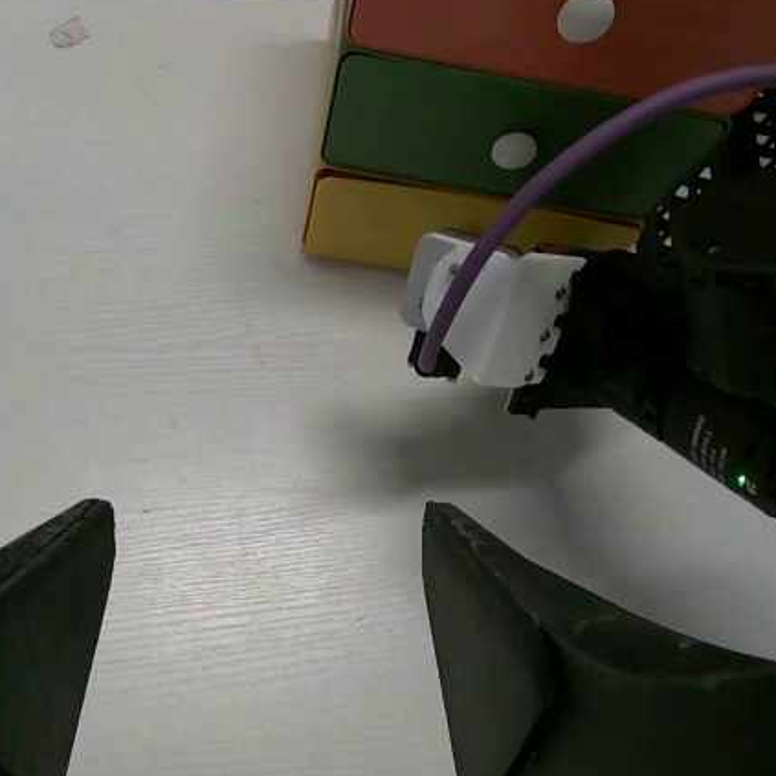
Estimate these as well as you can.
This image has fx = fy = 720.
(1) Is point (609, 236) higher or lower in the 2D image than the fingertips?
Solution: higher
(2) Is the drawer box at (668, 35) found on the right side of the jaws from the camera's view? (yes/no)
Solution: yes
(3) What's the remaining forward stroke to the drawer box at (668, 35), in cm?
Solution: 23.2
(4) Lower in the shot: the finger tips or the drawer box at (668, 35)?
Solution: the finger tips
